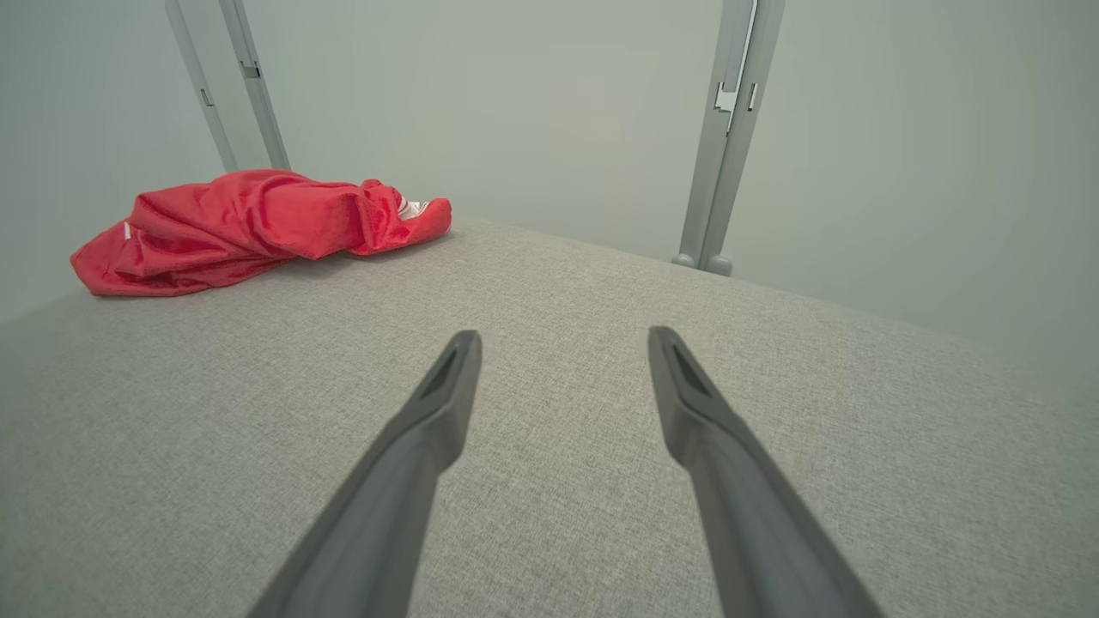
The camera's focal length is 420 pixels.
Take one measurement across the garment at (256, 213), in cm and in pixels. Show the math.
True span ≈ 9.8 cm
Opposite edges: (247, 170), (268, 270)
Span in pixels = sqrt((268 - 247)^2 + (270 - 170)^2) = 102 px
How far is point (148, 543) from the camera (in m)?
0.189
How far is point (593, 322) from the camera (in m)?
0.309
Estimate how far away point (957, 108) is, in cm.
46.9
